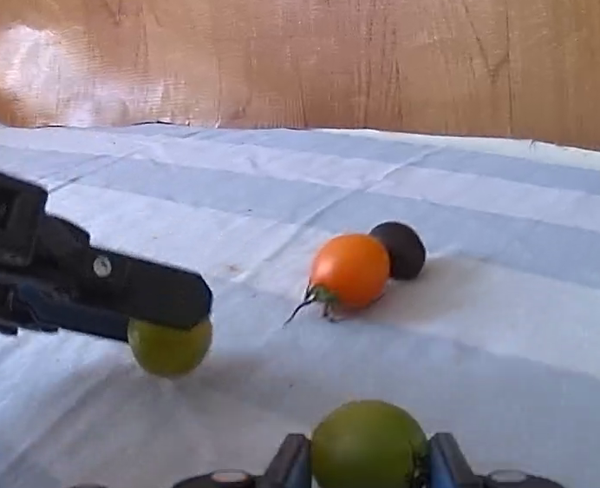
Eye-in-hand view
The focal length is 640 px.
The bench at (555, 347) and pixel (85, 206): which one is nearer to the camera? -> Closer: the bench at (555, 347)
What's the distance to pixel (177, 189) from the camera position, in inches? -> 16.7 in or so.
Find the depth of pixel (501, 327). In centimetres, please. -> Looks like 23.5 cm.
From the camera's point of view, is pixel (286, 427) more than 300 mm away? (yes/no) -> No
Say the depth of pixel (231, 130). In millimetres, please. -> I'd say 568 mm.
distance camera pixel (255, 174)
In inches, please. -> It's about 17.0 in away.
